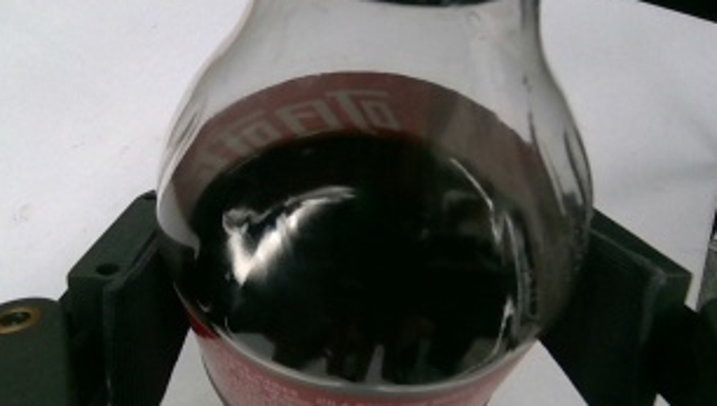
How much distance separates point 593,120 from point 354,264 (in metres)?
0.277

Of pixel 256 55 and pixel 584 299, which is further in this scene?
pixel 584 299

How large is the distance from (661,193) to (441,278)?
246 mm

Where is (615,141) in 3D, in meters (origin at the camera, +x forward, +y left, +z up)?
(0.289, -0.139, 0.033)

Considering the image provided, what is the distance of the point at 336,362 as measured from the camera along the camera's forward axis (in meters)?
0.066

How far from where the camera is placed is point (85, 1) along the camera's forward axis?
0.340 meters

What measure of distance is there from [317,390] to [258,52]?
0.046m

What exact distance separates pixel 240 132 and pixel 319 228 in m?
0.017

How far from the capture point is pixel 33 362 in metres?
0.056

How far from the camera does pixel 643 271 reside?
3.01 inches

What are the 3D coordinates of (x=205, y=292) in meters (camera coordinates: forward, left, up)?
(0.069, 0.022, -0.012)

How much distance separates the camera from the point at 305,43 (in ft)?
0.200

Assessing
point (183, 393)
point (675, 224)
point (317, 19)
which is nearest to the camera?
point (317, 19)

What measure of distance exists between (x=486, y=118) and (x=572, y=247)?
2.5 cm

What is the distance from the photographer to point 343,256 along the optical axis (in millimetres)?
63

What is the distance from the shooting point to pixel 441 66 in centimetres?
6.0

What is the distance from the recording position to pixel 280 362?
6.7 cm

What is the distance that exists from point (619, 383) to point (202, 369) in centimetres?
14.9

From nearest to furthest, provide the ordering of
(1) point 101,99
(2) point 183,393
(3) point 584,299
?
(3) point 584,299, (2) point 183,393, (1) point 101,99

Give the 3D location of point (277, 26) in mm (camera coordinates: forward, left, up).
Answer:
(62, 10, 22)

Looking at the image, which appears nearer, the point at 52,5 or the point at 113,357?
the point at 113,357

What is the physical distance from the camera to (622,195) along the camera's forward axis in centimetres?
26.3
